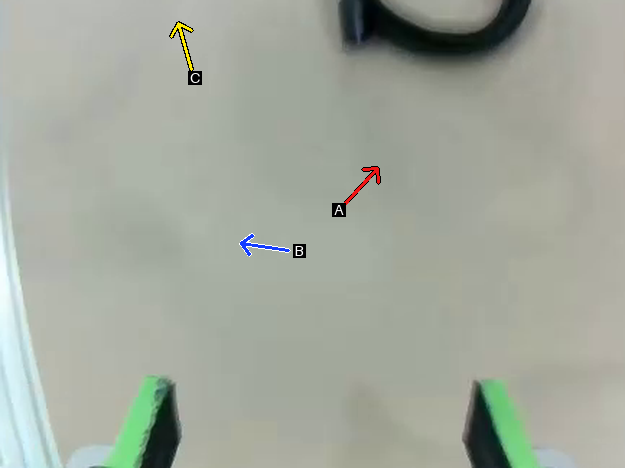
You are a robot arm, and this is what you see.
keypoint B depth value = 290 mm
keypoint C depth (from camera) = 311 mm
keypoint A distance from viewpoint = 294 mm
